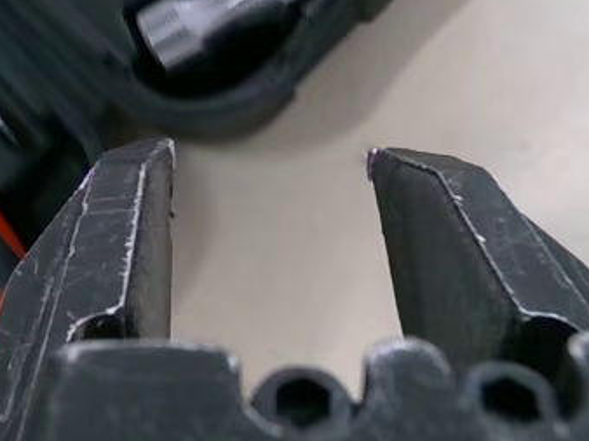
Q: depth from camera for the spot at pixel <248, 9>
No need to be exact.
A: 169 mm
Q: How far is the spot at pixel <469, 121> from me, looking through this camera? No need to be exact.
A: 178 mm
Q: please estimate depth for the spot at pixel <300, 79>
No need to be exact.
A: 179 mm
